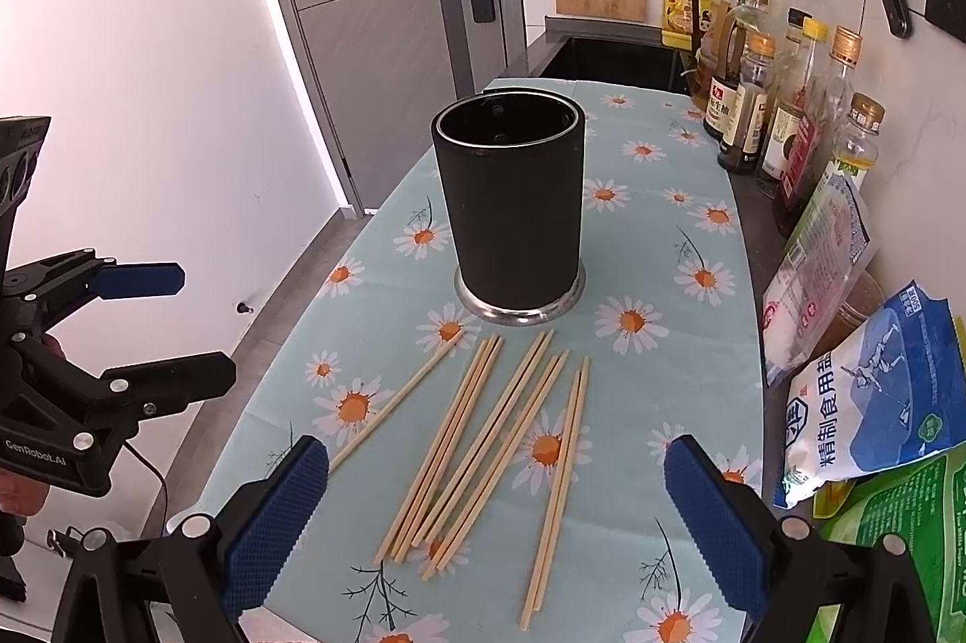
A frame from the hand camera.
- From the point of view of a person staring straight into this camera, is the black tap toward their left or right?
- Left.
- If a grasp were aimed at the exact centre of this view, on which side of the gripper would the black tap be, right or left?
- Right.
